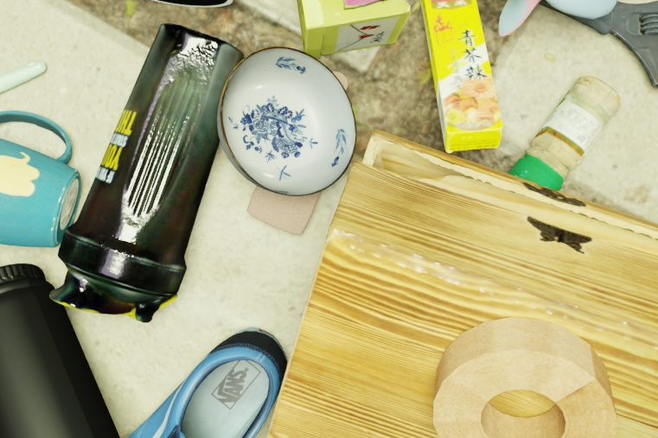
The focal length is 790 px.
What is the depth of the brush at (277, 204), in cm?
64.1
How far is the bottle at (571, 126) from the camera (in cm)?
61.7
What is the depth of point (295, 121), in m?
0.58
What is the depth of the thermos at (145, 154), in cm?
60.8
